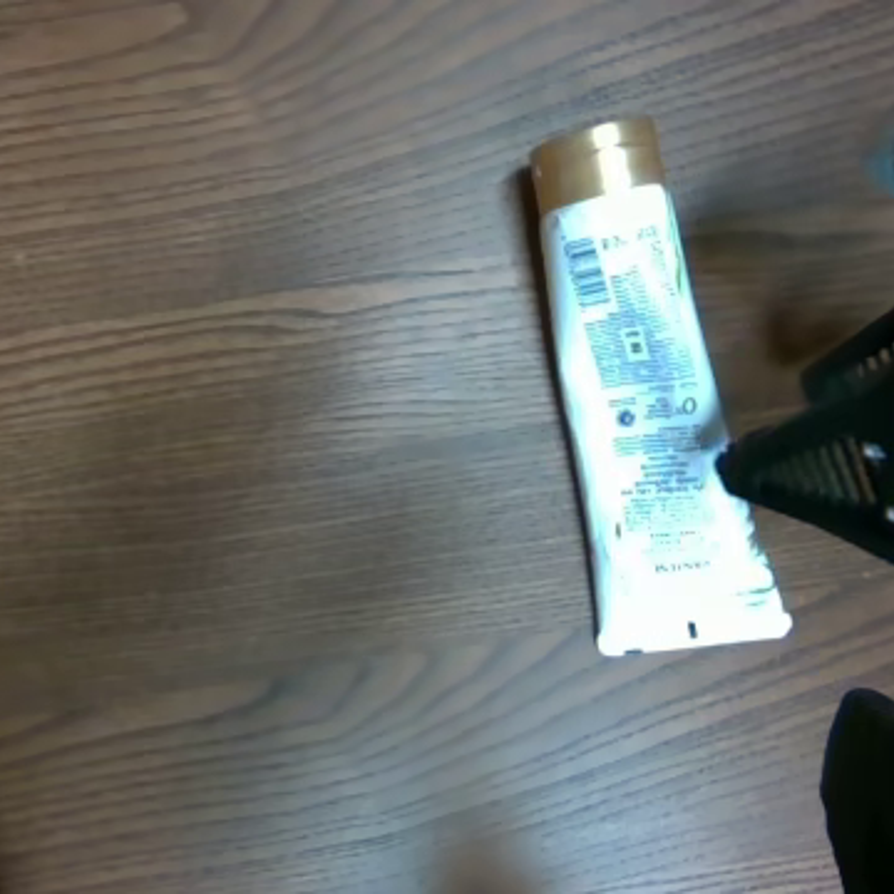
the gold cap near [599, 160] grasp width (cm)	2.4
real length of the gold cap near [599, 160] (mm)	46
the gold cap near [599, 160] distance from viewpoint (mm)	293
